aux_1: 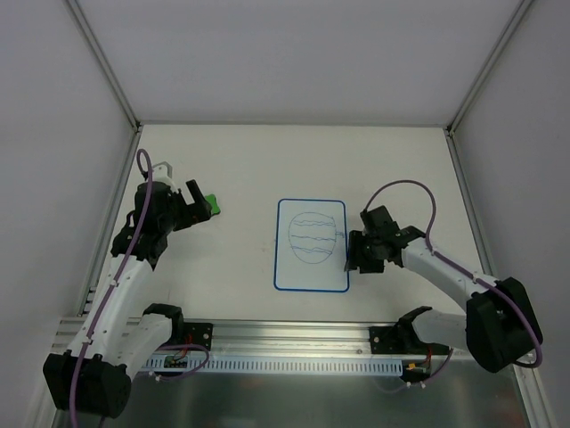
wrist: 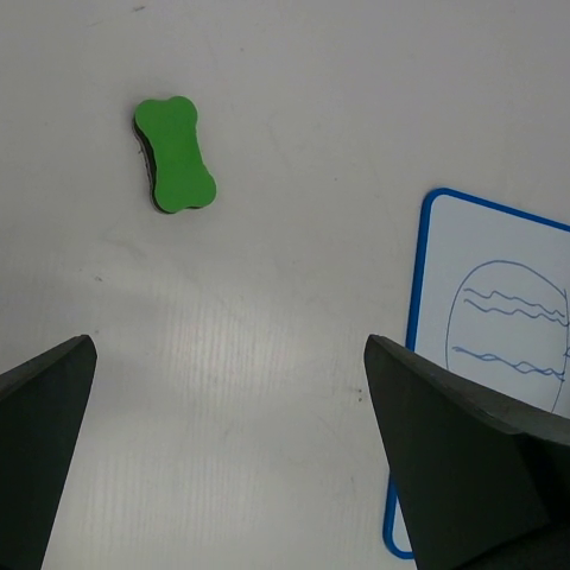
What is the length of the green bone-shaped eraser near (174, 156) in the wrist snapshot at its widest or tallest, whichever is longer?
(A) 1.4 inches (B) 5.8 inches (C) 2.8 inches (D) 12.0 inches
C
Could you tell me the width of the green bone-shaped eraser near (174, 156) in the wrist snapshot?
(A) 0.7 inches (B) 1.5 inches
B
